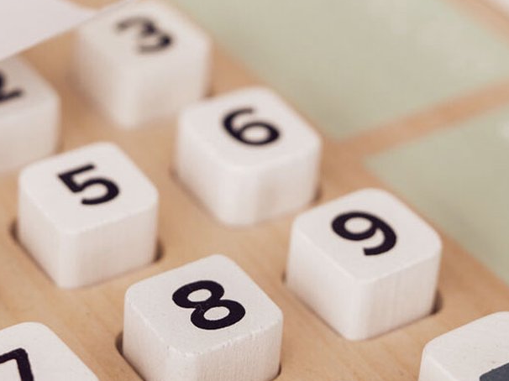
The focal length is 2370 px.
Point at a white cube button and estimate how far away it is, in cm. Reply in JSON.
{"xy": [201, 331], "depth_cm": 30.6}
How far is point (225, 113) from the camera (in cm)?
34.6
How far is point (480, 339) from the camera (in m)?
0.306
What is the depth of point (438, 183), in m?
0.353
